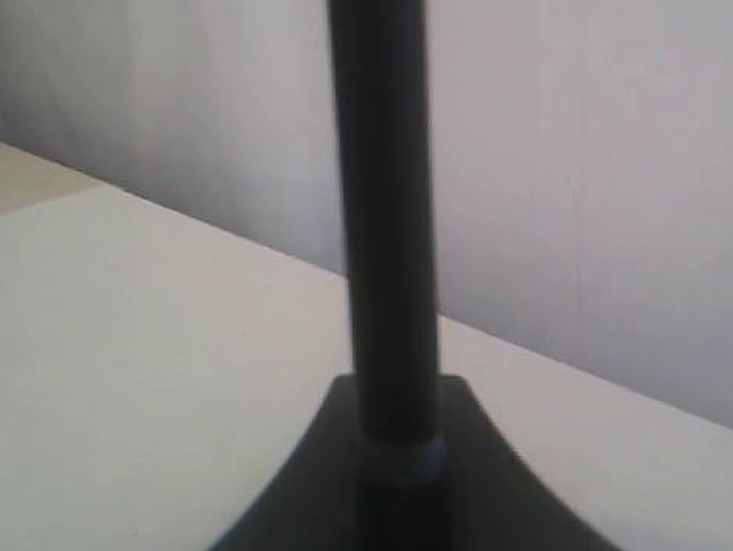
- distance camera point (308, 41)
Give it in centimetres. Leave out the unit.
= 84.9
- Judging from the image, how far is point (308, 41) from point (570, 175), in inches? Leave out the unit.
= 14.1
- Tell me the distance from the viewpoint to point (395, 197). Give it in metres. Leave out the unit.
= 0.086
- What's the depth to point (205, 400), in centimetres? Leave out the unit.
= 61.8
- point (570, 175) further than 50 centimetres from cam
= Yes.
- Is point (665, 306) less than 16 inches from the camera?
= No.
